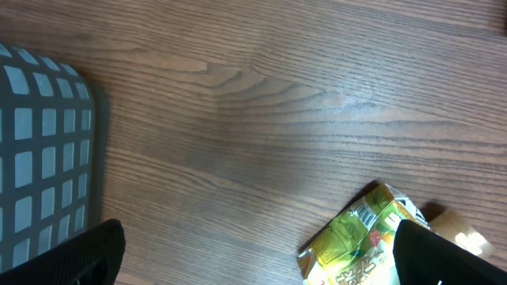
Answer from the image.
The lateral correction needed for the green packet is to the right.
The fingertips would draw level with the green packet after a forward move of 11 centimetres.
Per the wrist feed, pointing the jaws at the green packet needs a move down.
